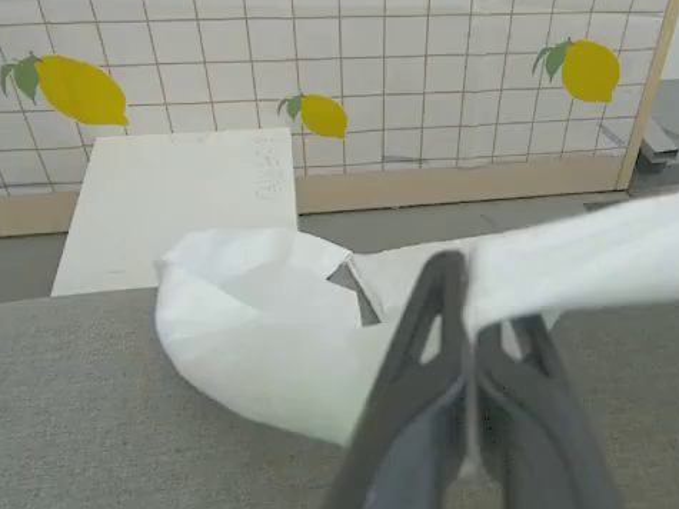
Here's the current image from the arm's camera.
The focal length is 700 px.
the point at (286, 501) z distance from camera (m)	0.28
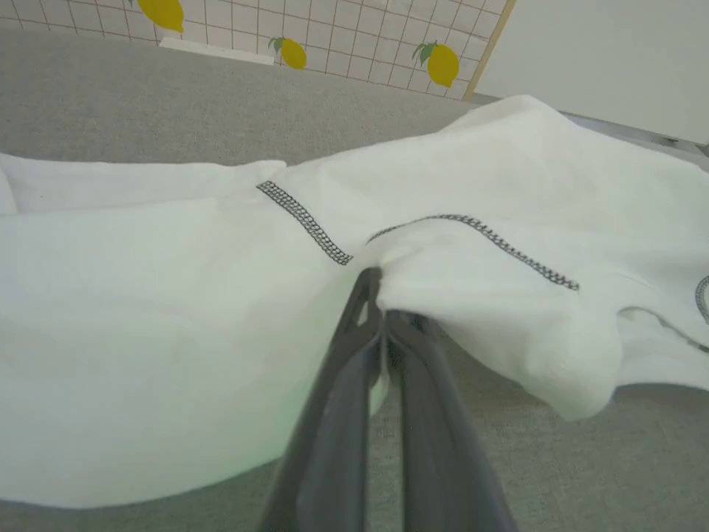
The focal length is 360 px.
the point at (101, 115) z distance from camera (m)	0.23
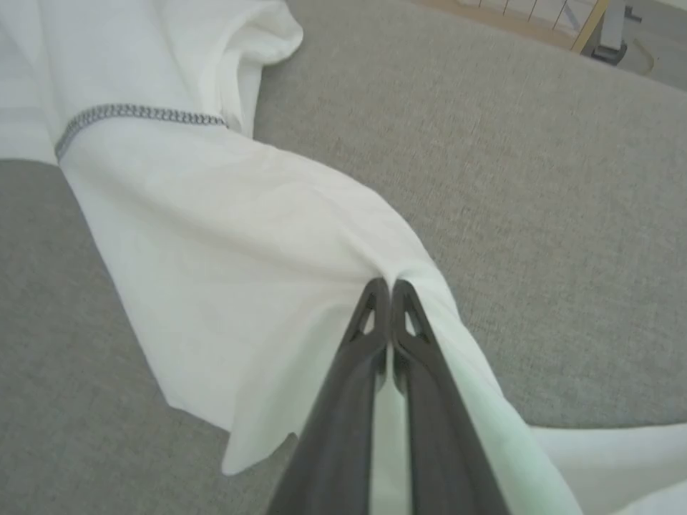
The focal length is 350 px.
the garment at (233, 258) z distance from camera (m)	0.14
